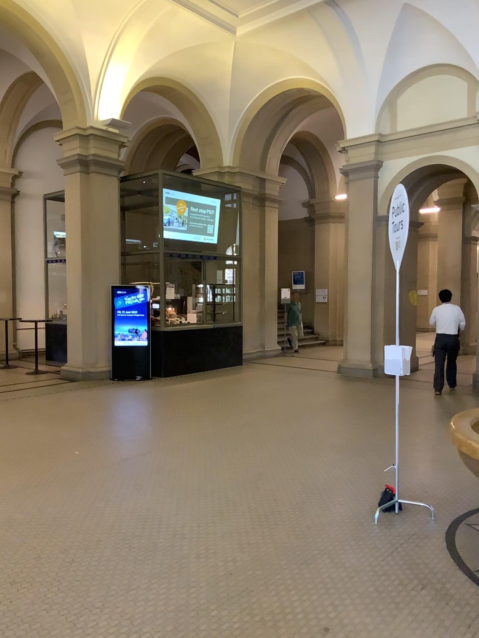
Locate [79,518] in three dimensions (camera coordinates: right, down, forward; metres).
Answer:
(-1.14, 1.49, 3.83)

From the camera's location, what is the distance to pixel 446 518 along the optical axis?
3.86m

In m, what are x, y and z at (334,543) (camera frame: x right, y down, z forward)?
(0.63, 1.51, 3.46)

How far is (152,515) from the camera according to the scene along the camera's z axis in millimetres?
3887

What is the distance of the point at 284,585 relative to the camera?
2979 millimetres

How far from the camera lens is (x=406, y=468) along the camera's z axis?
16.1 feet

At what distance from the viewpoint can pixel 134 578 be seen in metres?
3.06

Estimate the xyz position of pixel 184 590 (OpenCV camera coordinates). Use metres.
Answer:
(-0.30, 1.54, 2.93)

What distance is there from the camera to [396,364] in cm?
392

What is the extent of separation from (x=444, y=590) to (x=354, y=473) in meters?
1.79

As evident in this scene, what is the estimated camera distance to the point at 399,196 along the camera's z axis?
3.97 m

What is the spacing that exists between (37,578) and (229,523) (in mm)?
1306

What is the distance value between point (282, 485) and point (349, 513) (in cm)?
71

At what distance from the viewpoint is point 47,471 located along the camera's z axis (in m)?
4.76

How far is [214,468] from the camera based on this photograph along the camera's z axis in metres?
4.89
